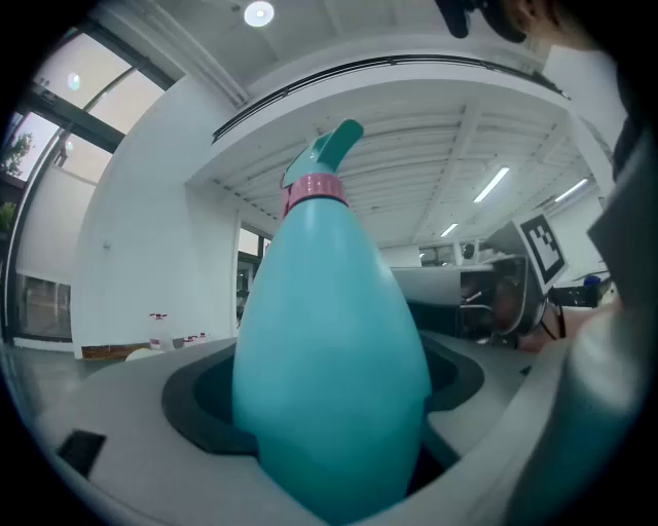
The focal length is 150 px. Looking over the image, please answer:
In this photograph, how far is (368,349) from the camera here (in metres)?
0.048

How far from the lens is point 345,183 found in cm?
196.0

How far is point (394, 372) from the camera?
4.6 cm

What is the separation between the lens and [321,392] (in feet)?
0.140

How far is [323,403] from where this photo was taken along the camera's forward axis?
41 millimetres

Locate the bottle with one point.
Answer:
(330, 360)
